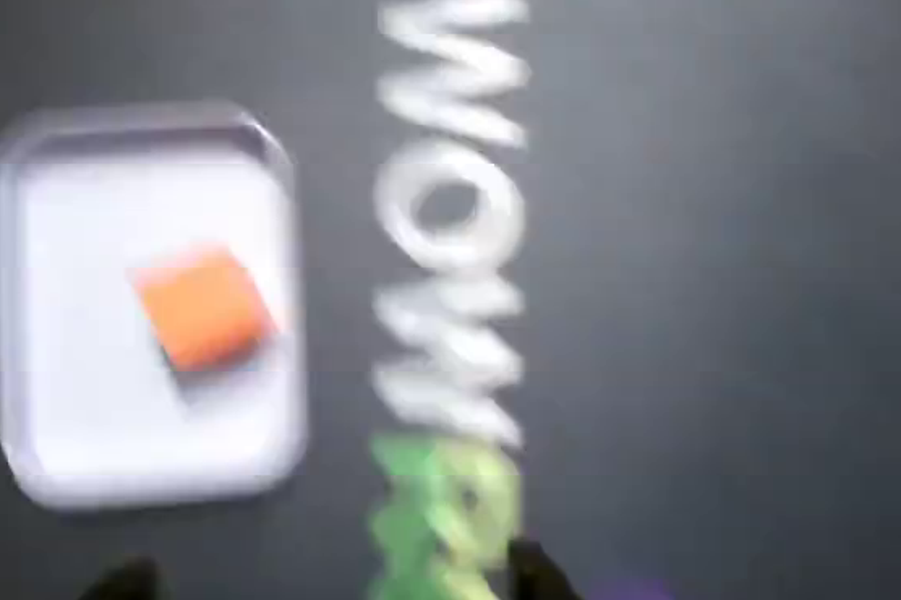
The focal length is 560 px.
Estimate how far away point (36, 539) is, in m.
0.21
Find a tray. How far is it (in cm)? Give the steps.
Pixel: (73, 401)
Endpoints: (134, 106), (156, 504)
Size in the image = √((156 - 134)² + (504 - 106)²) = 399 px
Physical size ≈ 15.6 cm
Depth = focal length · physical size / size in the image = 560 · 15.6 / 399 = 21.9 cm
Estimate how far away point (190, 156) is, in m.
0.23
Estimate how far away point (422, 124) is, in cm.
23.3
